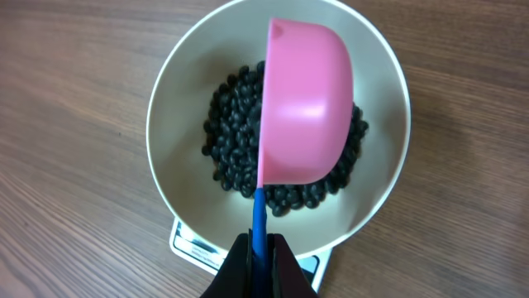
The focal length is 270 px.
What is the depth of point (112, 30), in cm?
34.8
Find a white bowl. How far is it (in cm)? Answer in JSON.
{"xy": [223, 45], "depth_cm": 20.8}
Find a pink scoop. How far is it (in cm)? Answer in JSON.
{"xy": [307, 93], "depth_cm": 9.3}
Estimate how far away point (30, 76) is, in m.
0.391
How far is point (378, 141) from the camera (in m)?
0.176
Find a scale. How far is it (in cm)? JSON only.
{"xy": [192, 248], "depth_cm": 26.5}
